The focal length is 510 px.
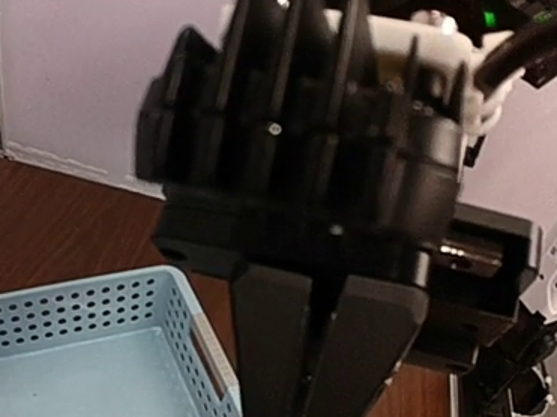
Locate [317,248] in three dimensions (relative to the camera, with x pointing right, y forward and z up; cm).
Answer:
(0.9, 11.6, -0.9)

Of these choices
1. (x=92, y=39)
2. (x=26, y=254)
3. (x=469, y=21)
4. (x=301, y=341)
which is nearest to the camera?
(x=301, y=341)

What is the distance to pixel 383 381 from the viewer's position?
106 mm

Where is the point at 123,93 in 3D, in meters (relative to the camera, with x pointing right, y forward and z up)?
(-0.209, 0.662, 0.162)

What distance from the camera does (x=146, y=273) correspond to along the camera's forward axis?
1.498 ft

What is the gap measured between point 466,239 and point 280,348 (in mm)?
53

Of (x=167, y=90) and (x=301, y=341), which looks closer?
(x=167, y=90)

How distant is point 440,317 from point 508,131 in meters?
0.558

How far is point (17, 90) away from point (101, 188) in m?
0.213

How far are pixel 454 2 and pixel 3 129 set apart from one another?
0.750 metres

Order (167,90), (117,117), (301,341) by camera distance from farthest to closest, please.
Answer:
(117,117)
(301,341)
(167,90)

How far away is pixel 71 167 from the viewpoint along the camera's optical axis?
27.52 inches

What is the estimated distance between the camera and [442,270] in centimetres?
12.9

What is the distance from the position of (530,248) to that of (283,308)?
2.47 inches

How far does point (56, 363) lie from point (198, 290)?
0.187 meters

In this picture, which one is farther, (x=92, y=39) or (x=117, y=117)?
(x=117, y=117)

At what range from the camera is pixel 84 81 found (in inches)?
25.93

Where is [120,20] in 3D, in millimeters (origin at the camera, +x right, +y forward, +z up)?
(-198, 604, 248)

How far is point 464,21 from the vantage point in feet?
0.544

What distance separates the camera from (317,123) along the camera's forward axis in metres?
0.045

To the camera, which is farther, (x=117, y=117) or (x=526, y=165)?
(x=117, y=117)

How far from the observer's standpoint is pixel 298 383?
0.364 feet

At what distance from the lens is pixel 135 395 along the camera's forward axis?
1.424 feet
